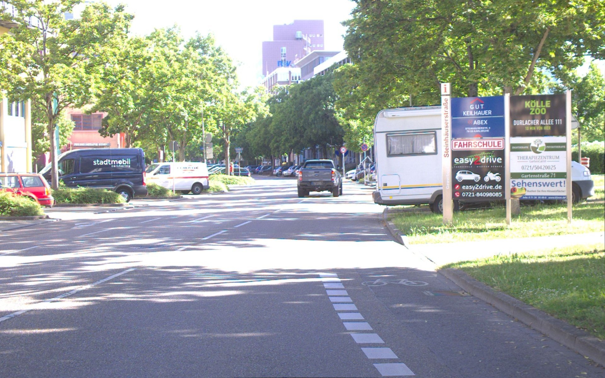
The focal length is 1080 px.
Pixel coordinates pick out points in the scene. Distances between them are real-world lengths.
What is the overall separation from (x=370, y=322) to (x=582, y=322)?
81.6 inches

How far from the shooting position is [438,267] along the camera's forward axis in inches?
650

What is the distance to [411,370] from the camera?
8240 millimetres

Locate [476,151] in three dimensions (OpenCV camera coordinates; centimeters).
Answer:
(387, -74, 2379)

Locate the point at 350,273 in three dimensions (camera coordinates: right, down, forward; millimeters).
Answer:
(722, 1275, 15715)

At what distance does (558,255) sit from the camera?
16.3m

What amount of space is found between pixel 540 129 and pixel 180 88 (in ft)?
108

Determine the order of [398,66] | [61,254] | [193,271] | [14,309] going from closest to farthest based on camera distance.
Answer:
[14,309]
[193,271]
[61,254]
[398,66]

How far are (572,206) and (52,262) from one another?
1482 cm

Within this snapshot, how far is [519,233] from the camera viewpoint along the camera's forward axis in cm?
2200

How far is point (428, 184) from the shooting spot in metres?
28.6

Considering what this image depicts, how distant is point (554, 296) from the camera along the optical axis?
11.2 metres

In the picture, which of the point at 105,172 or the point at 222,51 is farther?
the point at 222,51

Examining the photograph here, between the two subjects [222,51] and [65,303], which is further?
[222,51]

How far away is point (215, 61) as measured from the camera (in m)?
69.1

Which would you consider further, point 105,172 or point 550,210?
point 105,172

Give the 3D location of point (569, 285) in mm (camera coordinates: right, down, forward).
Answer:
(3067, 1138, 12300)

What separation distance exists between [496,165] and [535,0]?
7.58 m

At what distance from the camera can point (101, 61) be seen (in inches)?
1784

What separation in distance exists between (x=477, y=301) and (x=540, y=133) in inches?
450

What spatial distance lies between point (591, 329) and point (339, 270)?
22.7 feet

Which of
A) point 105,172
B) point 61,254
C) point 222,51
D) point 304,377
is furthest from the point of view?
point 222,51

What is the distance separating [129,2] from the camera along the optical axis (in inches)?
1724
